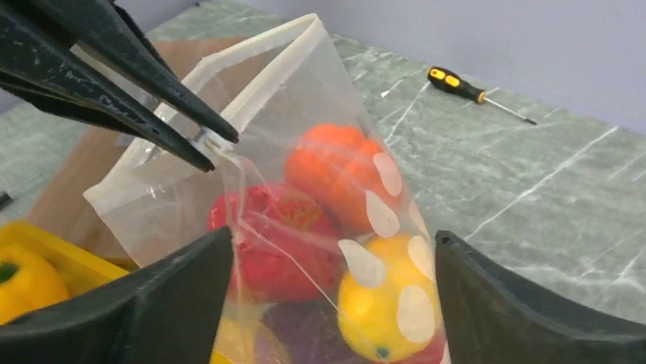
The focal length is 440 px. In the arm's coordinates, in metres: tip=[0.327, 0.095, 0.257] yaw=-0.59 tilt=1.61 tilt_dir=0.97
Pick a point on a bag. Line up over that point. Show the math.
Bag: pixel (332, 305)
Where the gripper would land: (363, 362)
Error right in the image ≈ -0.013 m
Error up in the image ≈ 0.019 m
Image right, in the arm's axes = (cos(yaw), sin(yaw)) = (cos(-0.59), sin(-0.59)) = (0.831, -0.556)
Image up, in the arm's axes = (-sin(yaw), cos(yaw)) = (0.556, 0.831)
Move = error right × image right + error up × image up = -0.013 × (0.831, -0.556) + 0.019 × (0.556, 0.831) = (0.000, 0.023) m
Target = tip + move = (0.327, 0.095) + (0.000, 0.023) = (0.327, 0.118) m
Distance to move = √(0.000² + 0.023²) = 0.023 m
Lined up to begin with (within 0.02 m)? 0.023 ≥ 0.02, so no
